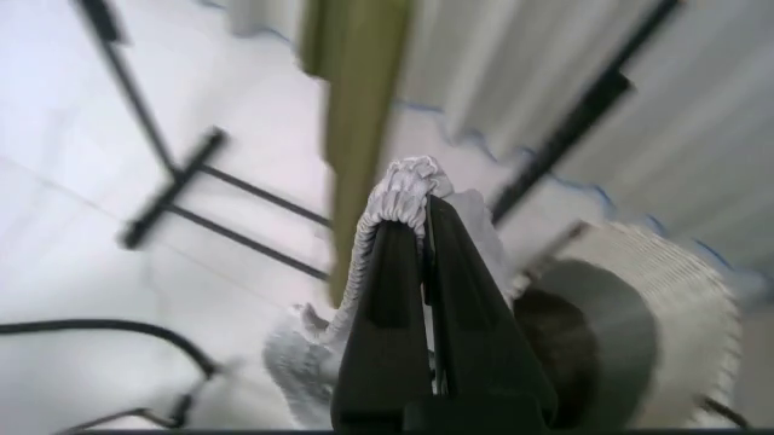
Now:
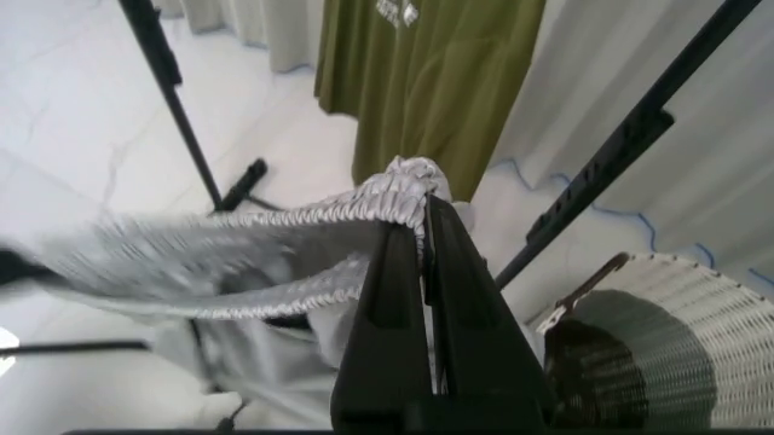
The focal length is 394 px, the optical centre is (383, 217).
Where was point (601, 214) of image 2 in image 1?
[559, 183]
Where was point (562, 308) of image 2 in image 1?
[527, 279]
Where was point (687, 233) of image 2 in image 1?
[642, 205]
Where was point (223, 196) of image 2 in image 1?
[182, 170]
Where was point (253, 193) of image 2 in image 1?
[210, 164]
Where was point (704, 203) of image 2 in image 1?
[659, 176]
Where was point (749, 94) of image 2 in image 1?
[704, 70]
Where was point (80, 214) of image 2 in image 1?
[19, 186]
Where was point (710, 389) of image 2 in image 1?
[656, 350]
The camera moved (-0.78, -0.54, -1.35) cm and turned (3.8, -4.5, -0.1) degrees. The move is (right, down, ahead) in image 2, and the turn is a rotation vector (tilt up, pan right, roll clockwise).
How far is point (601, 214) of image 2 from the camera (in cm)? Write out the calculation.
Match in image 1: (559, 183)
Lens distortion: small
With the camera's turn undone = (559, 183) rotated by (-3.8, 4.5, 0.1) degrees = (597, 209)
Parallax in y = 209 − 214 = -5 px, too small to triangulate
Depth ≈ 125.8 cm
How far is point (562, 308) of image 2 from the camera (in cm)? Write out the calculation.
Match in image 1: (527, 279)
Lens distortion: small
With the camera's turn undone = (527, 279) rotated by (-3.8, 4.5, 0.1) degrees = (565, 309)
Parallax in x = 565 − 562 = 3 px, too small to triangulate
Depth ≈ 57.5 cm
